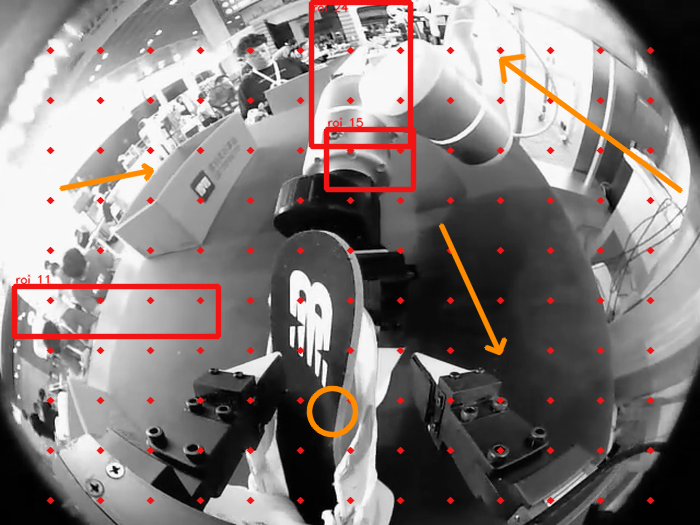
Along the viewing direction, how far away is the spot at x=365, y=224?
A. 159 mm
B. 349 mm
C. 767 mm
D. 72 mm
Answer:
A. 159 mm
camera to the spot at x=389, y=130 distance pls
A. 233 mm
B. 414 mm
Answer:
A. 233 mm
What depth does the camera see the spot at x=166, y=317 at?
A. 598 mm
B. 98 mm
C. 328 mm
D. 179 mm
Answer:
C. 328 mm
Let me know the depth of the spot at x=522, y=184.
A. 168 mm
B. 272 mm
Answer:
B. 272 mm
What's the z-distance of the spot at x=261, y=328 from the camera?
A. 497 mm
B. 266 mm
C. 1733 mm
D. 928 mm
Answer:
B. 266 mm
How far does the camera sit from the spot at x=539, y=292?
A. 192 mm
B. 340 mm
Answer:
A. 192 mm
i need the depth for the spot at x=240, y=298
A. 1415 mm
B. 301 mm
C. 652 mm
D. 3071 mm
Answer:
B. 301 mm
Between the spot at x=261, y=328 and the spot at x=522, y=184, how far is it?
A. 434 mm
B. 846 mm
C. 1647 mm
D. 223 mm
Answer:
A. 434 mm
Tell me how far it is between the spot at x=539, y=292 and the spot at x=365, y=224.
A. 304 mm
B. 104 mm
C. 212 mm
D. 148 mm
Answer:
C. 212 mm
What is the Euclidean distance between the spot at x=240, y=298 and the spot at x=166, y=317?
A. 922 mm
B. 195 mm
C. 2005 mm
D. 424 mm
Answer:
B. 195 mm
